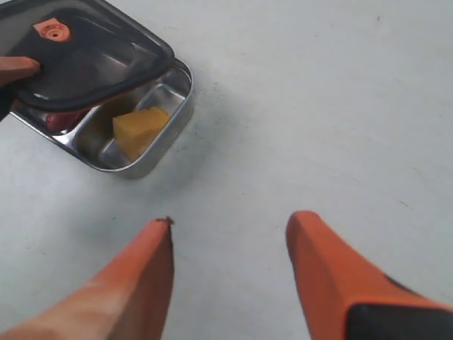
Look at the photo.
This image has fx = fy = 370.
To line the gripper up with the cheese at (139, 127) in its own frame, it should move 99 mm left and 51 mm down.
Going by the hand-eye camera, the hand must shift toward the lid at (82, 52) up.
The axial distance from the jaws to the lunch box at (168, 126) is 263 mm.
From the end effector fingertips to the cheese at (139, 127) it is 310 mm.
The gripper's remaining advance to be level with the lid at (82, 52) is 208 mm.
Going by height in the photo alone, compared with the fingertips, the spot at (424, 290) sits lower.
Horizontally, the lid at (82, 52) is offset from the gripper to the left.
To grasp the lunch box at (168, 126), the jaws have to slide left.
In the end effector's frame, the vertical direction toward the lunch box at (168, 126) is down.
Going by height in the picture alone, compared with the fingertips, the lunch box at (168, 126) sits higher.
